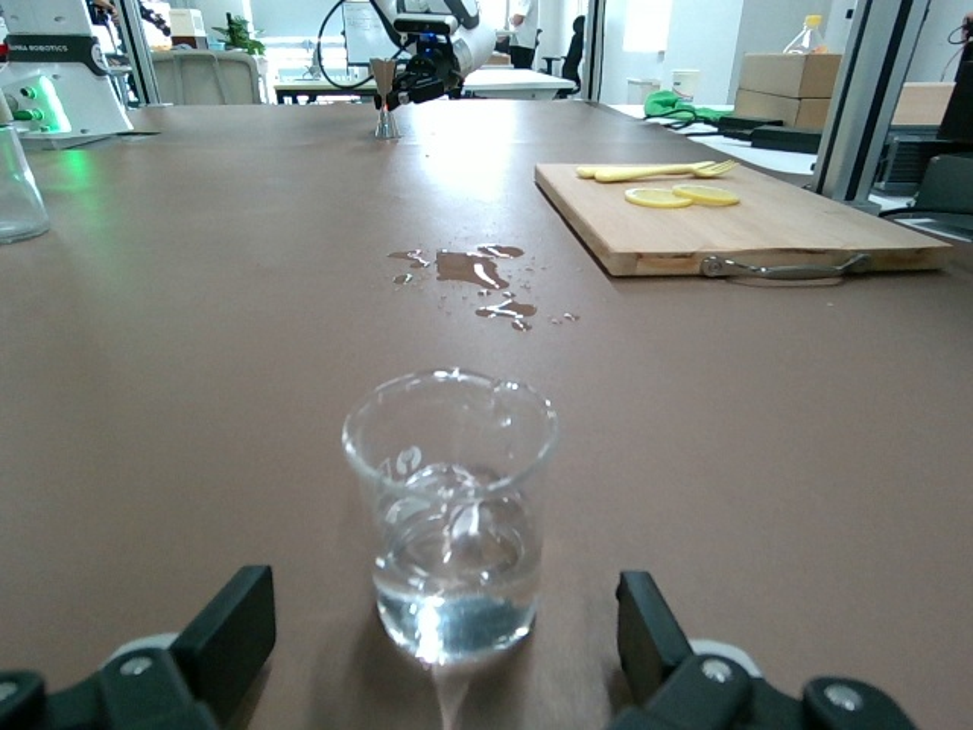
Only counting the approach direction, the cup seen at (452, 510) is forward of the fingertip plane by 0.030 meters.
